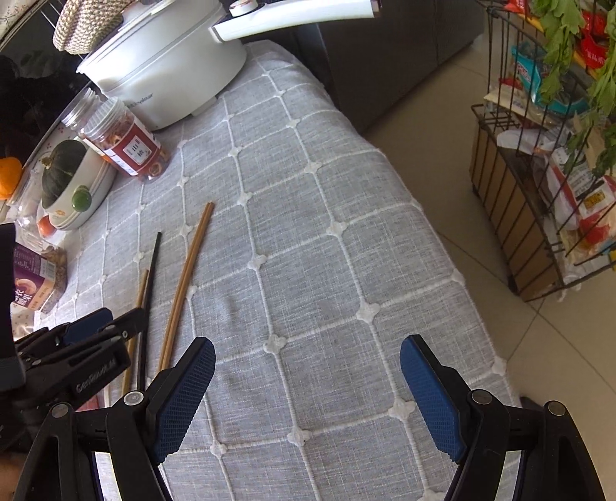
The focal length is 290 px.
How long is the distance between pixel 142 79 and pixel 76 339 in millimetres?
309

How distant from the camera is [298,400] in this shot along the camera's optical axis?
18.4 centimetres

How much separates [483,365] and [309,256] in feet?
0.498

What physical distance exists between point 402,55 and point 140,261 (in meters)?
0.661

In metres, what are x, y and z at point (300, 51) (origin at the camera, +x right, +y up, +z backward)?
(-0.018, 0.381, -0.426)

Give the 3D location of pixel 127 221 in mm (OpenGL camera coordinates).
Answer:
(-239, 51, -319)

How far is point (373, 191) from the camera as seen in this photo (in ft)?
0.749

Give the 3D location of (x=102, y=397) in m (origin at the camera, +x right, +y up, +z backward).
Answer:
(-0.232, -0.154, -0.232)

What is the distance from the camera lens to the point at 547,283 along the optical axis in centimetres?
28.0

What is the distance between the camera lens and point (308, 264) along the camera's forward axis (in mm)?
223

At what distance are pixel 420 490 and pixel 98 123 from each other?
44.3 centimetres

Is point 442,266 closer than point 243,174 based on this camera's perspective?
Yes

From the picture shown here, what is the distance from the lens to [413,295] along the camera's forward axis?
187mm

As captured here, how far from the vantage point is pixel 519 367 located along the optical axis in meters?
0.389

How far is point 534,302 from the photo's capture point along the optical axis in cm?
41.4

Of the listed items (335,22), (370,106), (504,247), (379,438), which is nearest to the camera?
(379,438)

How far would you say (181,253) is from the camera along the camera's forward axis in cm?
26.9

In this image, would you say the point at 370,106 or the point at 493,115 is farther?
the point at 370,106

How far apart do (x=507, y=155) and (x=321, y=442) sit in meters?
0.400

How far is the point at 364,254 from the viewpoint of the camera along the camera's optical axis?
0.690 ft

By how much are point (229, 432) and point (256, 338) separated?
0.081m

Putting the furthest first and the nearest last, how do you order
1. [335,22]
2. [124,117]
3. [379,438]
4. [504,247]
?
[504,247] → [335,22] → [124,117] → [379,438]
